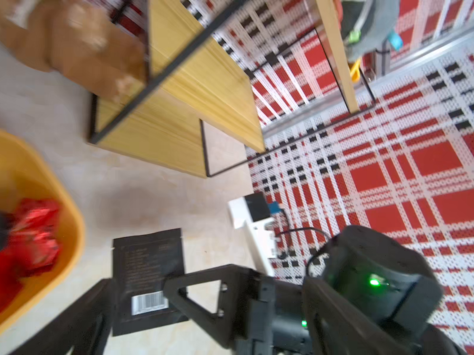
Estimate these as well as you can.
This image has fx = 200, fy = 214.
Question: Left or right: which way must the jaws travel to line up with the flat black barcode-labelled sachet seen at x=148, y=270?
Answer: My answer: left.

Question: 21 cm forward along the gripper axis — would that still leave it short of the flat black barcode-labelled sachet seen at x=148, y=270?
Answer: No

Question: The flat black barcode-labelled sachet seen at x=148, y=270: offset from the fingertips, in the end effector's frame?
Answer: Shift 6.4 cm left, 9.4 cm down and 8.6 cm forward.

